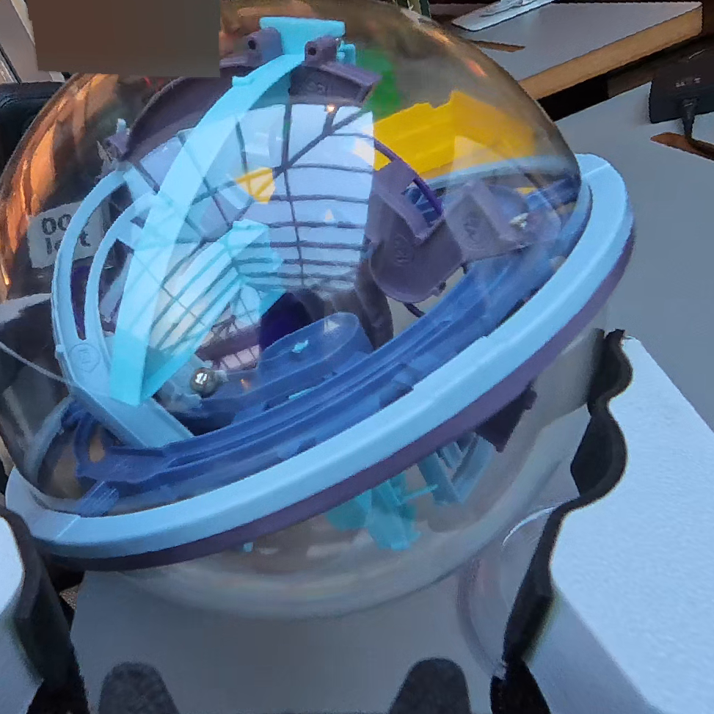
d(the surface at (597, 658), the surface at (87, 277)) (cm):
10
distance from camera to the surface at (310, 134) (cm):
11
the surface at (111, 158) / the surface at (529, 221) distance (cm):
8
